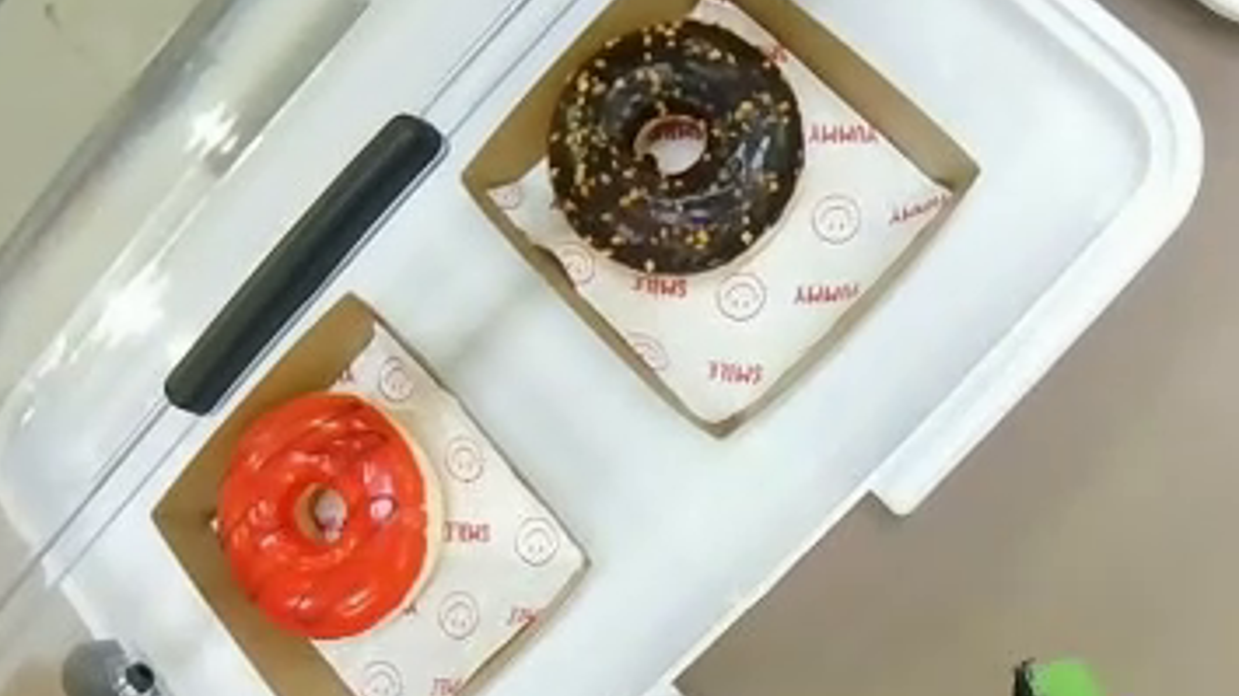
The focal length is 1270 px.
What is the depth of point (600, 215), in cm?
44.8
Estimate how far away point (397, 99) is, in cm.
50.7
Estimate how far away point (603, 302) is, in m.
0.455
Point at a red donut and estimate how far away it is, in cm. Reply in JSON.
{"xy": [330, 522], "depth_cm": 47.5}
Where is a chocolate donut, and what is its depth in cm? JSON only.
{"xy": [673, 225], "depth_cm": 44.3}
